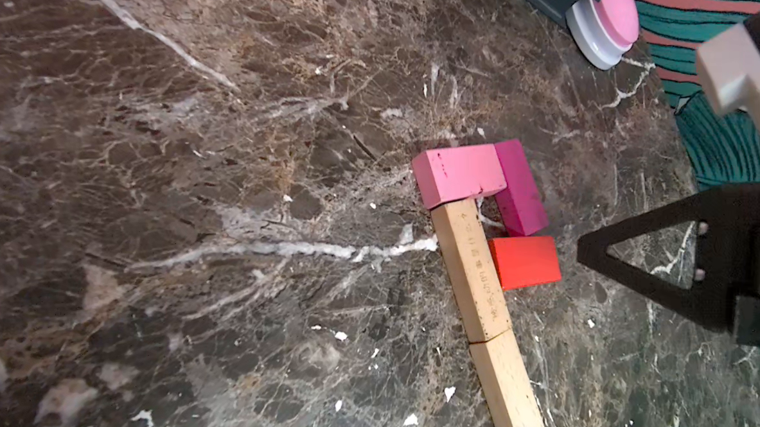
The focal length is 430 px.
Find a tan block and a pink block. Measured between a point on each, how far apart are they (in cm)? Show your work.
Tan block: at (496, 357), depth ≈ 24.1 cm
Pink block: at (457, 172), depth ≈ 25.3 cm
Offset in the image plane ≈ 10.1 cm
Depth offset = 25.3 - 24.1 = 1.2 cm
Total distance = √(offset in the image plane² + depth offset²) = √(10.1² + 1.2²) = 10.2 cm
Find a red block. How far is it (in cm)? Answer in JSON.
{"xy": [526, 258], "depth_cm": 27.2}
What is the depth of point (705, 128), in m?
0.580
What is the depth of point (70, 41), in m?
0.162
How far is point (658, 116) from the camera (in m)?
0.502
